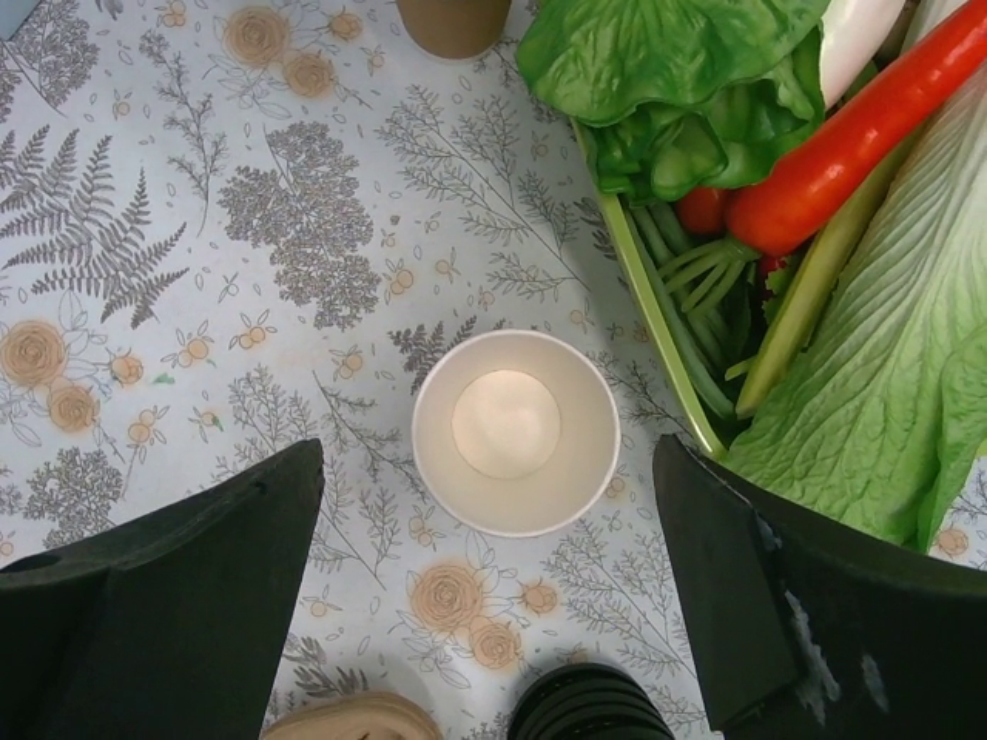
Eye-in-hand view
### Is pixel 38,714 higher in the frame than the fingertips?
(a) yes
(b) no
b

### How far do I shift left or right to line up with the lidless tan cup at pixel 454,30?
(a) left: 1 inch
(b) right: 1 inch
a

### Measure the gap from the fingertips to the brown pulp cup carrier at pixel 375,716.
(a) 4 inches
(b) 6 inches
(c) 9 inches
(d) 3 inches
c

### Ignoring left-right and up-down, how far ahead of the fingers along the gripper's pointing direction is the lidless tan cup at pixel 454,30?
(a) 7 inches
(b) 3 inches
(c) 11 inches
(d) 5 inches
c

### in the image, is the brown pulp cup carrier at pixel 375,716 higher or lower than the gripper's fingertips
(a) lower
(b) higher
a

